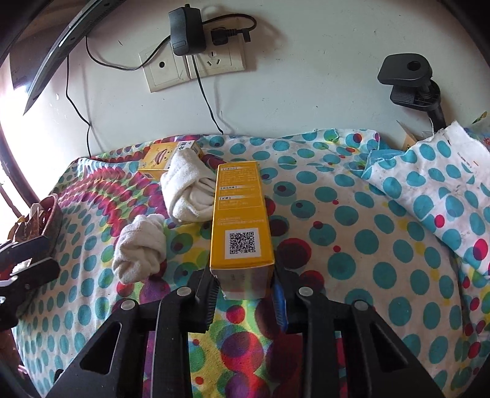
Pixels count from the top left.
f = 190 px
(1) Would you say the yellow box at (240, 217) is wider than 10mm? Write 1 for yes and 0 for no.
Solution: 1
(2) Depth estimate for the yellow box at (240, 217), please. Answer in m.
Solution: 0.100
